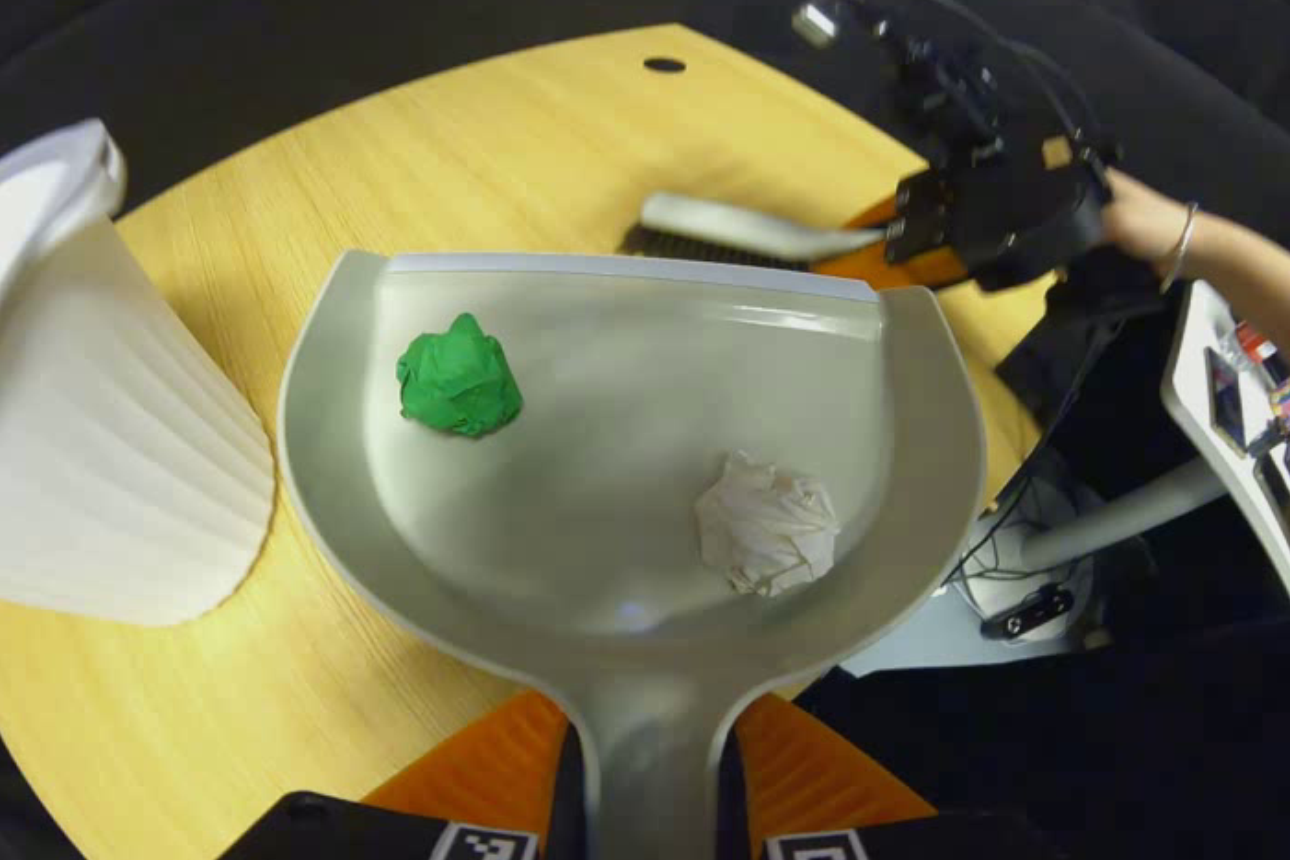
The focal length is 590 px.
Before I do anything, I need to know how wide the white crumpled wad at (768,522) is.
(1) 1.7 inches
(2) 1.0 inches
(1) 1.7 inches
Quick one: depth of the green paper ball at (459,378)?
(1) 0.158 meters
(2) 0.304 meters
(1) 0.158 meters
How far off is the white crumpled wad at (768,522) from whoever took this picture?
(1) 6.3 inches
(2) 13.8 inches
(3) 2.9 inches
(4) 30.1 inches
(1) 6.3 inches
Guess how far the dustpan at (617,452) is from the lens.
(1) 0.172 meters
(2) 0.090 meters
(1) 0.172 meters
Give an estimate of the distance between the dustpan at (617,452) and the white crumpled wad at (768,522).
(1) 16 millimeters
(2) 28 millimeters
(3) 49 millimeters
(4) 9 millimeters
(3) 49 millimeters
